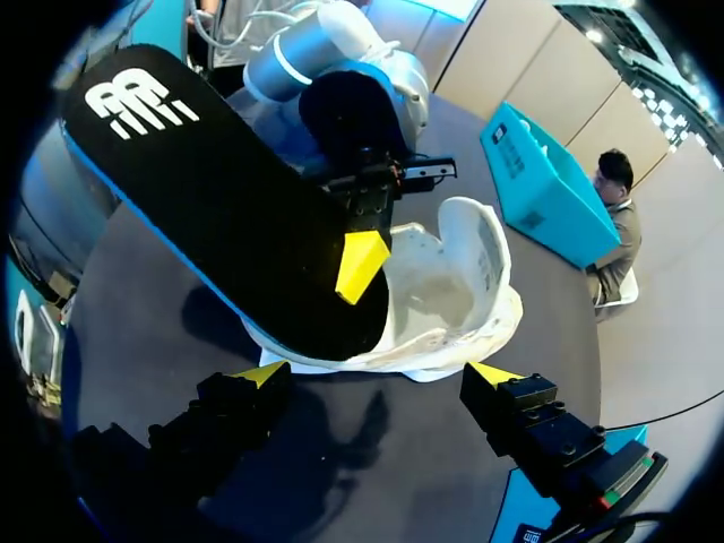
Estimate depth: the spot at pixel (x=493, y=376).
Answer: 83mm.
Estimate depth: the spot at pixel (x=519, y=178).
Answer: 363mm.
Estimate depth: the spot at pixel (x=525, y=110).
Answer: 1375mm.
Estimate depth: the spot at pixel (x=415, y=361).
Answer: 173mm.
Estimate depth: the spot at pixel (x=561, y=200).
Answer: 304mm.
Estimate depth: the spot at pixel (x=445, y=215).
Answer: 142mm.
